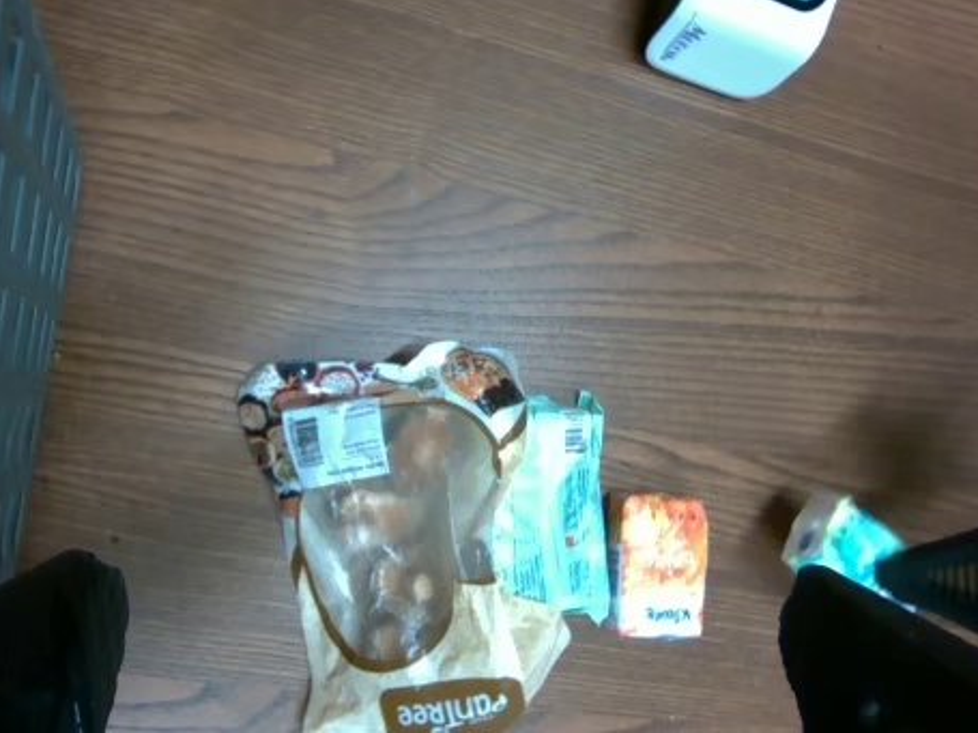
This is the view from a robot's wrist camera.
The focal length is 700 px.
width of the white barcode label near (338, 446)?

In reality, the white barcode label near (338, 446) is 0.046 m wide.

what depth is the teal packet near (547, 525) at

From the lens, the teal packet near (547, 525) is about 0.374 m away.

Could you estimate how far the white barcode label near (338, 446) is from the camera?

The white barcode label near (338, 446) sits 0.337 m from the camera.

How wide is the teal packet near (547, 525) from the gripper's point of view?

The span of the teal packet near (547, 525) from edge to edge is 0.056 m.

